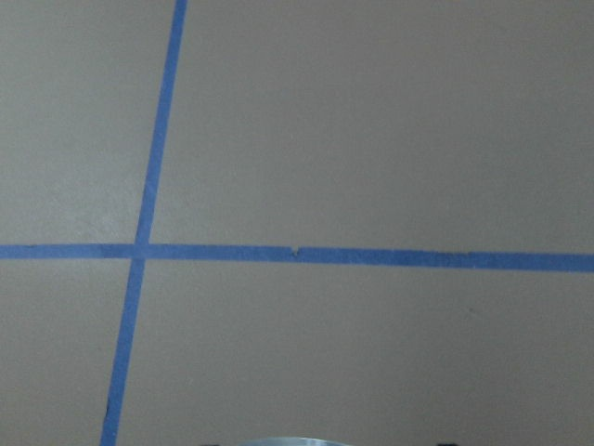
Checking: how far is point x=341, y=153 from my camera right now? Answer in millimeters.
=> 282 mm
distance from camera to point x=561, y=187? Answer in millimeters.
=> 252 mm
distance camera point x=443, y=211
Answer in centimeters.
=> 25.9 cm
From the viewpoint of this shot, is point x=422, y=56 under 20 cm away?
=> no
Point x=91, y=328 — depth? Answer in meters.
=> 0.271 m
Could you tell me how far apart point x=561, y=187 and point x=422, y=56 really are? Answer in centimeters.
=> 12.4 cm
